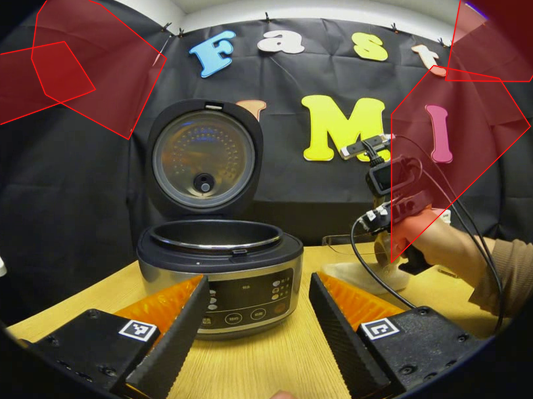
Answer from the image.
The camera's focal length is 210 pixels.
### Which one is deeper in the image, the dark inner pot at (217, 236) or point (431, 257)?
The dark inner pot at (217, 236) is further away.

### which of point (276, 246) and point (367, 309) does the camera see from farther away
Point (276, 246), by depth.

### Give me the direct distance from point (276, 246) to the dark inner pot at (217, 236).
147 millimeters or so.

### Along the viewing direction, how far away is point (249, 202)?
I'd say 414 millimeters.

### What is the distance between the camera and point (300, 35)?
Roughly 690 millimeters from the viewpoint.

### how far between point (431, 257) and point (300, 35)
It's about 1101 millimeters.

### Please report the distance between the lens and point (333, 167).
685 millimeters, roughly.

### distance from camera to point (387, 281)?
Point (387, 281) sits about 305 millimeters away.

